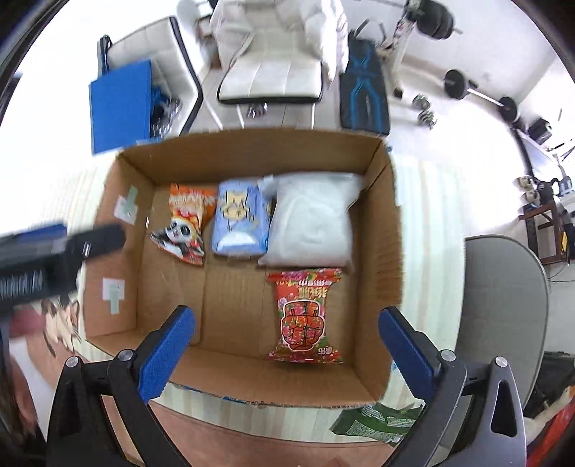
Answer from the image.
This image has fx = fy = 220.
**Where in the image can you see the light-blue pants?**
no light-blue pants visible

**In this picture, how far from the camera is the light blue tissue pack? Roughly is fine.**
0.26 m

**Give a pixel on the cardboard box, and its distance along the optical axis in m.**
column 392, row 223, 0.19 m

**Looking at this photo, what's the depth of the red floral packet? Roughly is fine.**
0.24 m

